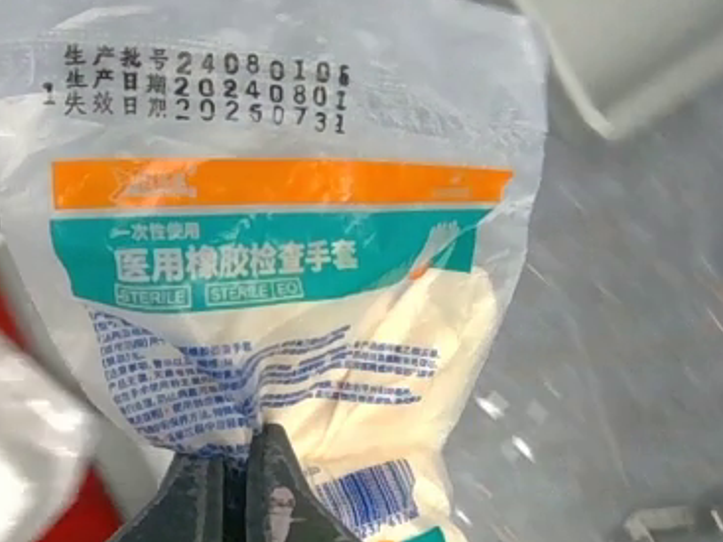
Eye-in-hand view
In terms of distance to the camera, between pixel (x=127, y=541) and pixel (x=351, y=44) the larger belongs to pixel (x=351, y=44).
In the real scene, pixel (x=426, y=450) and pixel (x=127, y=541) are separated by 75 millimetres, point to point.
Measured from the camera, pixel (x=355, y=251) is 134 millimetres away.
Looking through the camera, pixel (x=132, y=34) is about 120 millimetres away.
